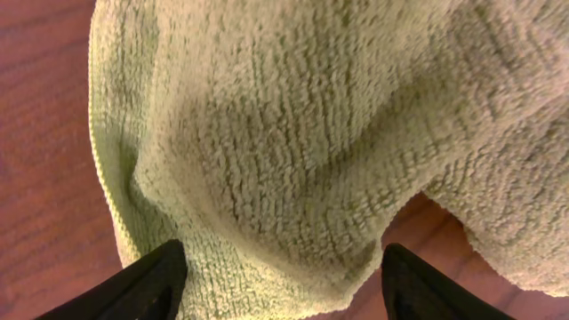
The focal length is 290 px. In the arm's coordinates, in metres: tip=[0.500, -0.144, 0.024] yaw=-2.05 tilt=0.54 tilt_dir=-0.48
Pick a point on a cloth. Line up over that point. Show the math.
Cloth: pixel (287, 111)
Spot straight below the gripper: (281, 264)
Gap right in the picture ~ 0.002 m
Gap up in the picture ~ 0.045 m
Picture right, in the arm's axes = (cos(yaw), sin(yaw)) = (cos(-2.05), sin(-2.05)) = (-0.461, -0.887)
Picture up, in the arm's axes = (-sin(yaw), cos(yaw)) = (0.887, -0.461)
Move = gap right * picture right + gap up * picture up = 0.002 * (-0.461, -0.887) + 0.045 * (0.887, -0.461) = (0.039, -0.023) m
New position = tip + move = (0.500, -0.144) + (0.039, -0.023) = (0.539, -0.167) m
Distance to move = sqrt(0.039**2 + (-0.023)**2) = 0.045 m
Lined up already (within 0.02 m)? 0.045 >= 0.02, so no
